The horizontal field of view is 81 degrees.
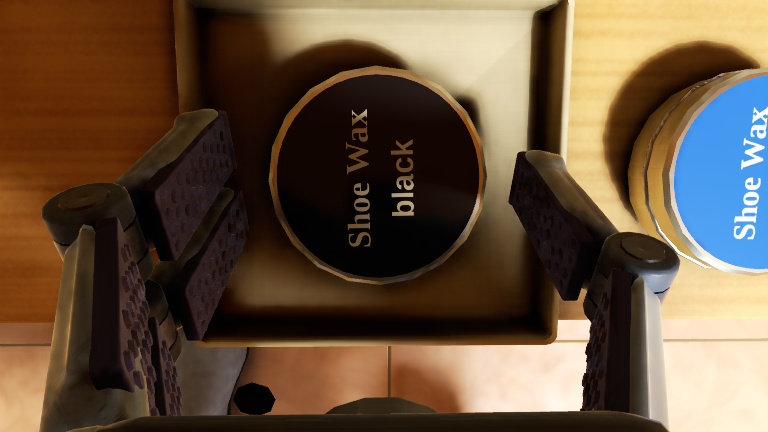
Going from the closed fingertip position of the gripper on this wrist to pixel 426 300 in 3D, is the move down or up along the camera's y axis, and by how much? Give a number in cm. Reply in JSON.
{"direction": "down", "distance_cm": 3.9}

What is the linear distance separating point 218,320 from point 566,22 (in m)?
0.168

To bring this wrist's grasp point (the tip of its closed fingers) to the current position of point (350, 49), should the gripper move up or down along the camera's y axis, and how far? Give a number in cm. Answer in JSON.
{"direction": "up", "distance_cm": 5.5}

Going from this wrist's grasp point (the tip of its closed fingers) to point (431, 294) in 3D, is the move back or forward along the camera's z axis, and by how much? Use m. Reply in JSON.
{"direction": "forward", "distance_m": 0.044}

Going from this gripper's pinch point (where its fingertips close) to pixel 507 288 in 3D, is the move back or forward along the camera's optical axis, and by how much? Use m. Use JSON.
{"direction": "forward", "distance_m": 0.045}

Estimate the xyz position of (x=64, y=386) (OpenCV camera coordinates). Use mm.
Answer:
(-39, 21, 55)

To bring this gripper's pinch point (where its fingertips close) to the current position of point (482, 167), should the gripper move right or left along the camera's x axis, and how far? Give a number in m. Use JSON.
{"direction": "right", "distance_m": 0.034}

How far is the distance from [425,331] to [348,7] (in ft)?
0.402

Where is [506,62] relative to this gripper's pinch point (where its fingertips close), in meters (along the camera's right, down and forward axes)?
(0.048, -0.051, 0.034)

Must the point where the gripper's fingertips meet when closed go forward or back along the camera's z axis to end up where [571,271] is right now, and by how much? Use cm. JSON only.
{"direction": "back", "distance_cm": 2.9}

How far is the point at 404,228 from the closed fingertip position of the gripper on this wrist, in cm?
2.0

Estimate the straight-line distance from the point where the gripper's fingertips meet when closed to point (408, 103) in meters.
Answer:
0.033

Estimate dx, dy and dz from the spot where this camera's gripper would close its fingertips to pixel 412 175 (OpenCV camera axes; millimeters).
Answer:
(11, -7, 13)

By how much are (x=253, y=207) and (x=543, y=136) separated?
114 mm

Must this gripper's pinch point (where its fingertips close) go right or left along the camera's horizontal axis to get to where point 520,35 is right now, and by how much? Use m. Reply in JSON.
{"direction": "right", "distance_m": 0.052}

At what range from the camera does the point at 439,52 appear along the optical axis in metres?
0.165

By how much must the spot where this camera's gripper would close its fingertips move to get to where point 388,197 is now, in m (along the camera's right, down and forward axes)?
(0.004, 0.000, 0.014)

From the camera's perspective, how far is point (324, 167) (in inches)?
5.70

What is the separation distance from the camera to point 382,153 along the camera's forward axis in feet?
0.474

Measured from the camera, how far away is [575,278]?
104 millimetres
